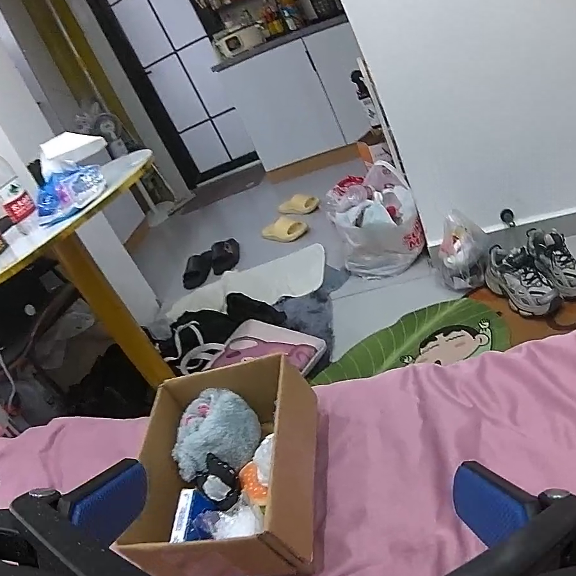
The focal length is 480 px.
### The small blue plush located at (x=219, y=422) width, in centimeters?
9.0 centimeters

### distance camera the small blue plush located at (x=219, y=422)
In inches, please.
18.4 inches

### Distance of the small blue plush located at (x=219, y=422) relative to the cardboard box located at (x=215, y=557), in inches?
5.8 inches

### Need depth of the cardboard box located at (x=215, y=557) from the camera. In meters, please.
0.359 meters

